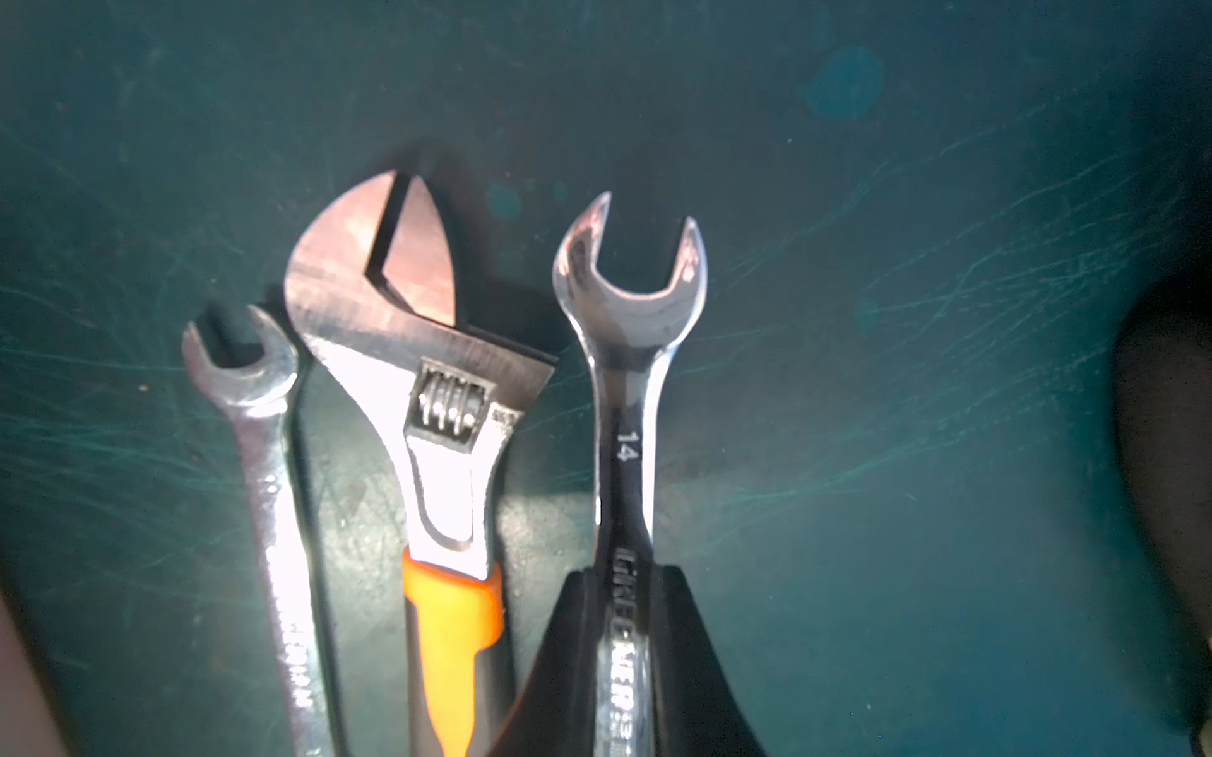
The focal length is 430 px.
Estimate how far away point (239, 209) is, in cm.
9.1
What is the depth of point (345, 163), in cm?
9.2
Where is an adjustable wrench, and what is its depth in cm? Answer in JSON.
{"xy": [444, 390], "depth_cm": 9.4}
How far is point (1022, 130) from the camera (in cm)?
11.2
